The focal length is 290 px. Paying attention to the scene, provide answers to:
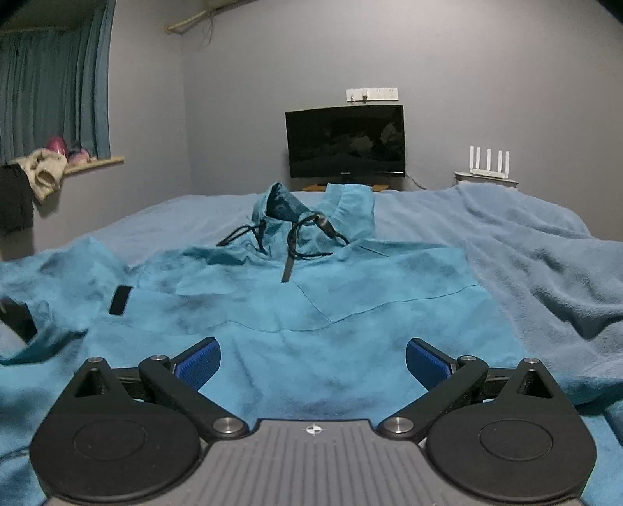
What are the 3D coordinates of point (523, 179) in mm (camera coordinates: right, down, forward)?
(1614, -711, 1765)

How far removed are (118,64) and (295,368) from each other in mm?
3016

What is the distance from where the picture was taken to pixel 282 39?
1962mm

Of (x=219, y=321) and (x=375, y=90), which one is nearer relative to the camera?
(x=219, y=321)

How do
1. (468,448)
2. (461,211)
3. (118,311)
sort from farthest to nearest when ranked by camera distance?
(461,211)
(118,311)
(468,448)

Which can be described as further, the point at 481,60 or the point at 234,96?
the point at 234,96

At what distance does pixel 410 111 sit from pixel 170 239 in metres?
1.976

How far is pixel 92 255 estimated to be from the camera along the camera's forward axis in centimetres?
44.7

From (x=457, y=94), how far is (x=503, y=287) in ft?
6.729

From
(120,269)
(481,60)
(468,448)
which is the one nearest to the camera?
(468,448)

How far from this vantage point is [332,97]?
2.064m

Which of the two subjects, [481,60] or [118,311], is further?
[481,60]

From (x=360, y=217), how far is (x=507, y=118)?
1980 millimetres

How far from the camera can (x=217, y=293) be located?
46.8cm

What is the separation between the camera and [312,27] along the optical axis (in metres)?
1.846

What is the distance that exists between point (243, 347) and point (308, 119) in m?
2.150

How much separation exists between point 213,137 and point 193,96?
0.573 m

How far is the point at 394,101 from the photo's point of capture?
1915 mm

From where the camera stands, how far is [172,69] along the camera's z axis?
2.231 m

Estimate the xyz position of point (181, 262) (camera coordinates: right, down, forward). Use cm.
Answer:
(-27.2, -1.4, 53.7)

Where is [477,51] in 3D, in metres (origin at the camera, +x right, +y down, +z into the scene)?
(1.253, -1.703, 1.504)

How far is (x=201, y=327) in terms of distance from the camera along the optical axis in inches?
14.95

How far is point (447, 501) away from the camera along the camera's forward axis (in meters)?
0.033
